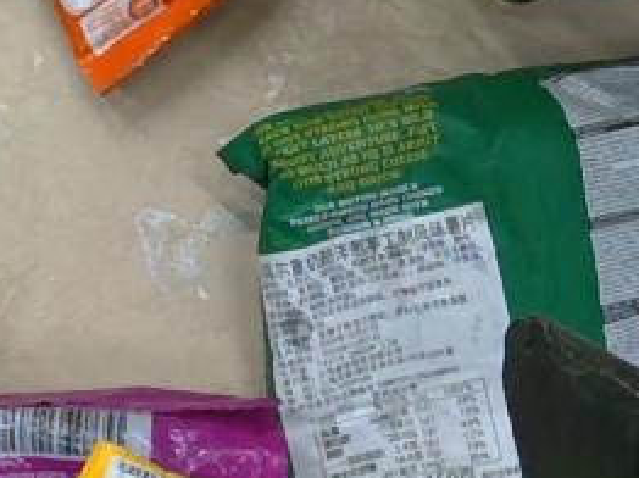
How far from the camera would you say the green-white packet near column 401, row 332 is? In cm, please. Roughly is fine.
about 31 cm

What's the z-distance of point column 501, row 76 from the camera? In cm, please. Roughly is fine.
about 32 cm

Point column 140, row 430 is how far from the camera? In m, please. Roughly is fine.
about 0.26 m

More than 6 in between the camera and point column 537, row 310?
yes

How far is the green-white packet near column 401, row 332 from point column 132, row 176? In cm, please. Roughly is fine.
about 11 cm

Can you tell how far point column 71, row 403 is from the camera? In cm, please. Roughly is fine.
about 27 cm

